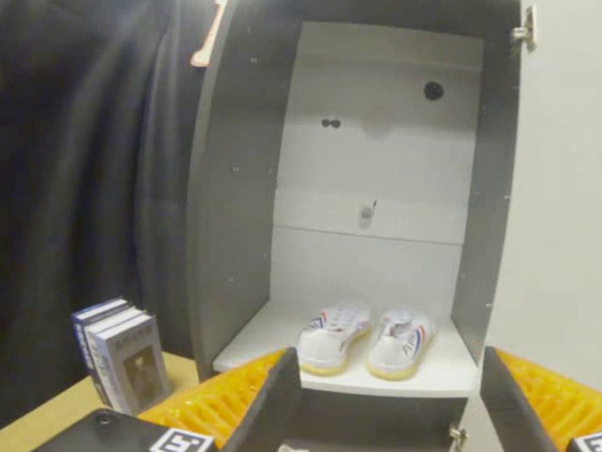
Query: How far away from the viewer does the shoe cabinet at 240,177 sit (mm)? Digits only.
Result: 511
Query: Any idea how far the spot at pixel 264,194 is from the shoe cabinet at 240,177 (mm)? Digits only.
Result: 121
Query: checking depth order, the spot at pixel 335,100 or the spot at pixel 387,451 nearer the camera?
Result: spot at pixel 387,451
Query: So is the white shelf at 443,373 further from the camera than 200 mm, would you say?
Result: yes
